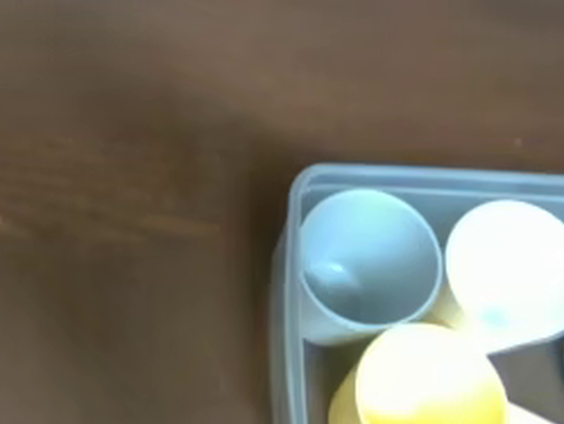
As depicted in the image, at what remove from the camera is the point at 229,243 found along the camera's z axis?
0.472 m

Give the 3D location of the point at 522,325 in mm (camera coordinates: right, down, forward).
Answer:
(119, 58, 395)

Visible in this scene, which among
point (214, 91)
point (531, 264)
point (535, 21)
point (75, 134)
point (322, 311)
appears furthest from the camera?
point (535, 21)

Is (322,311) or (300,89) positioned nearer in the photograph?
(322,311)

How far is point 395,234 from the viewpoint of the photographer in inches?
16.54

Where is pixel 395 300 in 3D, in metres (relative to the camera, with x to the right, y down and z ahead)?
(0.060, 0.049, 0.421)

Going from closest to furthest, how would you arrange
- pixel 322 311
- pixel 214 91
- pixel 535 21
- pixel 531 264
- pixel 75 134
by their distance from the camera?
pixel 322 311 → pixel 531 264 → pixel 75 134 → pixel 214 91 → pixel 535 21

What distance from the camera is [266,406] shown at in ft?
1.431

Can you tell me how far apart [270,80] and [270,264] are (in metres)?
0.136

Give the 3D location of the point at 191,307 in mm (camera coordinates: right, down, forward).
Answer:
(-57, 59, 449)

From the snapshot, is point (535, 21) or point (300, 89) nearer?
point (300, 89)

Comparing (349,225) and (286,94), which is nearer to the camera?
(349,225)

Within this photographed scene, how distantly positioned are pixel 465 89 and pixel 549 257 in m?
0.184

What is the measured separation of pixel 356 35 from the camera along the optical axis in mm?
559

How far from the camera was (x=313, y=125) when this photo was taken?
0.520 m

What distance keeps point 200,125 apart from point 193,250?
0.295 ft

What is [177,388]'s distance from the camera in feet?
1.401

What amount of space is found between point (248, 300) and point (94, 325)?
97 mm

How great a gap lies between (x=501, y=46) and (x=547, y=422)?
0.275 metres

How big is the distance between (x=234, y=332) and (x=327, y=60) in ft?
0.697

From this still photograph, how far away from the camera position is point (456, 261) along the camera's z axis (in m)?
0.405

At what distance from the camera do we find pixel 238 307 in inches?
17.97

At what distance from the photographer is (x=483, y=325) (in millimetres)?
393
